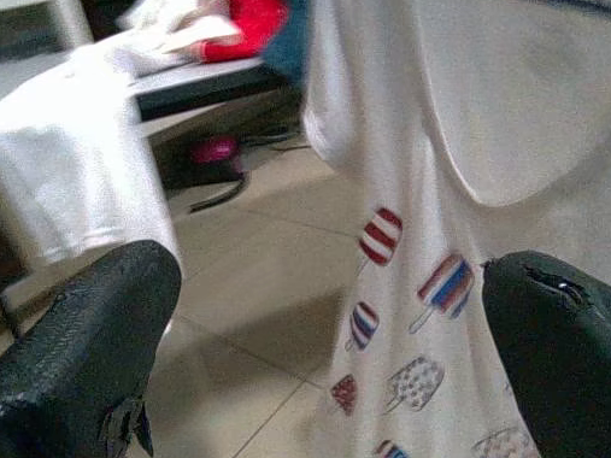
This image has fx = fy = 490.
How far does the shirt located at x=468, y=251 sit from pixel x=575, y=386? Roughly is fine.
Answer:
approx. 30 centimetres
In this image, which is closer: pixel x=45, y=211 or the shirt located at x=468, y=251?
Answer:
the shirt located at x=468, y=251
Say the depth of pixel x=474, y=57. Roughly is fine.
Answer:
approx. 31 centimetres
